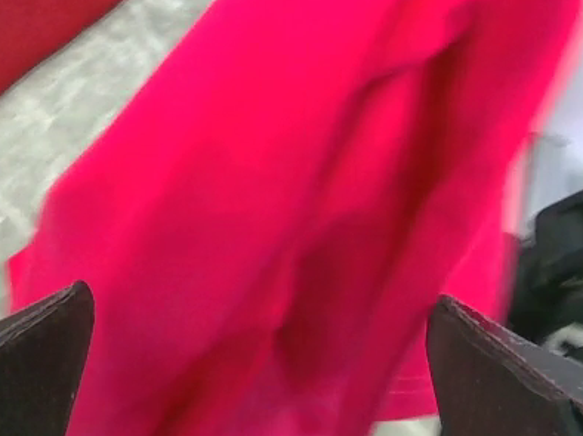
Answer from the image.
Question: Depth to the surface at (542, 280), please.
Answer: About 17.9 inches.

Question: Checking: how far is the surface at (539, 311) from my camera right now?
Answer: About 19.1 inches.

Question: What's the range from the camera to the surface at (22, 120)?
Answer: About 19.8 inches.

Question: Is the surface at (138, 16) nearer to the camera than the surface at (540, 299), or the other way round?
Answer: The surface at (540, 299).

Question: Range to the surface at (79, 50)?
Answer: About 22.4 inches.

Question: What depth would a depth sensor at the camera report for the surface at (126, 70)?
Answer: About 22.6 inches.

